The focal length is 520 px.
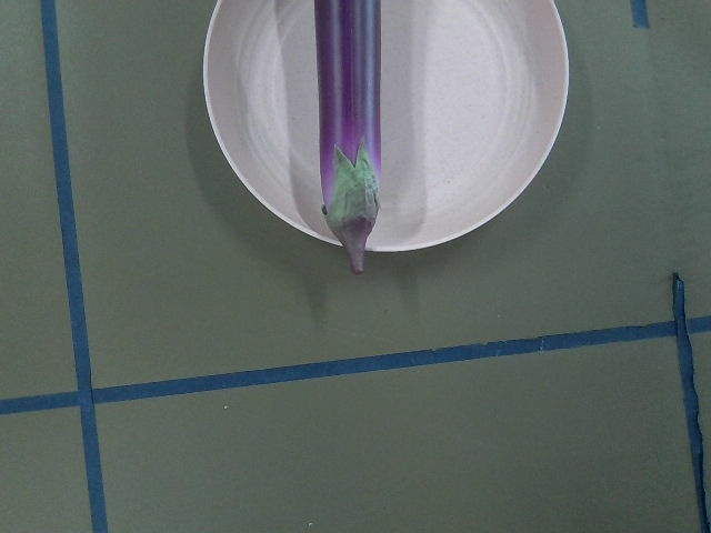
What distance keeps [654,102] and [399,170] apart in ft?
0.593

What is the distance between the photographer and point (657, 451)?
346 millimetres

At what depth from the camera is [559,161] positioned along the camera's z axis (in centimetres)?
35.0

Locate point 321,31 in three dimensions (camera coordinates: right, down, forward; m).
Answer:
(-0.021, -0.146, 0.316)

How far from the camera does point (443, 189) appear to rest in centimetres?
34.7

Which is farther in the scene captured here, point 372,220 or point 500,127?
point 500,127

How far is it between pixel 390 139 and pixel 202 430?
0.233 meters

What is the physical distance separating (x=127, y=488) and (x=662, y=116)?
1.448 ft

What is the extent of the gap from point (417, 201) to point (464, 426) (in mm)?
155

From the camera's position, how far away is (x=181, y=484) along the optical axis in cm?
34.6

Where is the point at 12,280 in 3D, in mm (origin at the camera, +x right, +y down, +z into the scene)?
(-232, 7, 349)

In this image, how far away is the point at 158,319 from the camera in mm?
348

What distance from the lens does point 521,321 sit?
348 millimetres

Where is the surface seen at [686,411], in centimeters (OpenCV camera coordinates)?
(22.2, 9.6, 34.7)

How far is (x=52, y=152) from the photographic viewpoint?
35.0 cm

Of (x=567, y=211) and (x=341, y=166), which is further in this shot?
(x=567, y=211)

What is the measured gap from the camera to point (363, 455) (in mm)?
346

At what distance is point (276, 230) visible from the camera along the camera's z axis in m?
0.349

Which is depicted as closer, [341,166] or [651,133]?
[341,166]

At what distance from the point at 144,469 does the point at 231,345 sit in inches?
3.98

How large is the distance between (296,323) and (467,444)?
0.141m
